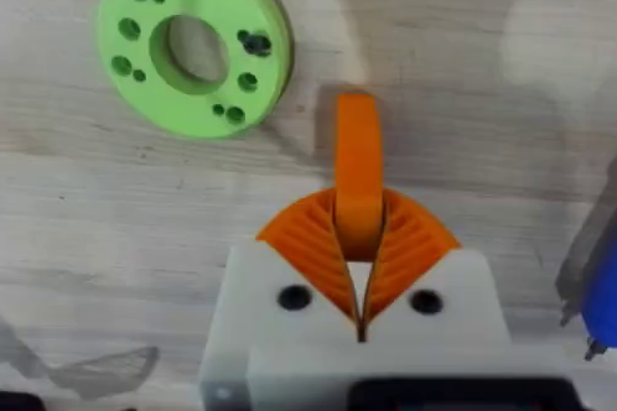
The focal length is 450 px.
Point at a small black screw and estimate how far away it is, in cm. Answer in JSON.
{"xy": [296, 294], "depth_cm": 15.0}
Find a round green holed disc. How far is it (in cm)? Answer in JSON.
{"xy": [200, 108], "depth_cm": 22.6}
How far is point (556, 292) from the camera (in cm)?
30.3
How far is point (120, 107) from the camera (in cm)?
24.9
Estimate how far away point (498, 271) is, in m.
0.30
